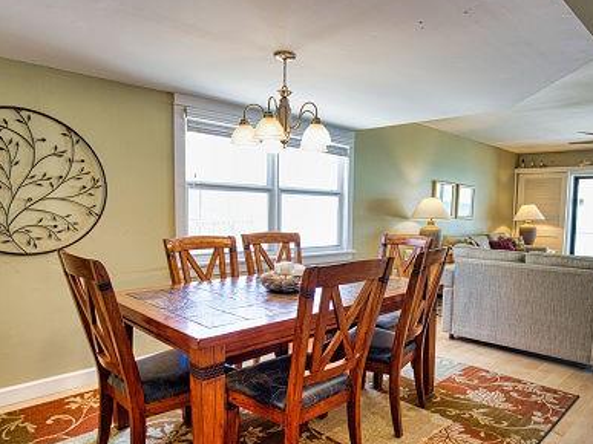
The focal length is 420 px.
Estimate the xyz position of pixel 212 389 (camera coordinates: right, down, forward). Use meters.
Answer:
(-0.30, 0.63, 1.61)

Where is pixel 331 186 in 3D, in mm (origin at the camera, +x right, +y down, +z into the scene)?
(407, -389, 4581)

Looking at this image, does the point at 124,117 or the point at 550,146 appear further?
the point at 550,146

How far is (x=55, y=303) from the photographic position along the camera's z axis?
10.0ft

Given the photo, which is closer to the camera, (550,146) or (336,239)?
(336,239)

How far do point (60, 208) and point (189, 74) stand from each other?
1.22 meters

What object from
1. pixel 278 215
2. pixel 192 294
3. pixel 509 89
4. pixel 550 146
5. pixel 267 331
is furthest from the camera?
pixel 550 146

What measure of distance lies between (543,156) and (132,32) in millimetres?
7153

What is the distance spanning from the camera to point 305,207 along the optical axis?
14.4 ft

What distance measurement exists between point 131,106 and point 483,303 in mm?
3204

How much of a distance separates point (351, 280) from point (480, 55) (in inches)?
63.6

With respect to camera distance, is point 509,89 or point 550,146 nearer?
point 509,89

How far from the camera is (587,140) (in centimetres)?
558

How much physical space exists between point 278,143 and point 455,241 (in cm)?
417

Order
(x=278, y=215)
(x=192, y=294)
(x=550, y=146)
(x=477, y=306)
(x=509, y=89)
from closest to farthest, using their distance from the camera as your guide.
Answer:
(x=192, y=294) → (x=509, y=89) → (x=477, y=306) → (x=278, y=215) → (x=550, y=146)

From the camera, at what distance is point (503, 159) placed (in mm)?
7059

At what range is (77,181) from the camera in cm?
307

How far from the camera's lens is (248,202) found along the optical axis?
399cm

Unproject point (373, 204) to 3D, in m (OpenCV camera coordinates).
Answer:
(0.93, -0.21, 4.91)

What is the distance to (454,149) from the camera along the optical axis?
235 inches

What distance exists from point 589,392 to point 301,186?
303cm

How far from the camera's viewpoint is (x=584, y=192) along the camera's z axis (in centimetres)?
669

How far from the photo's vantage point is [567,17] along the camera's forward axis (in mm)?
1762
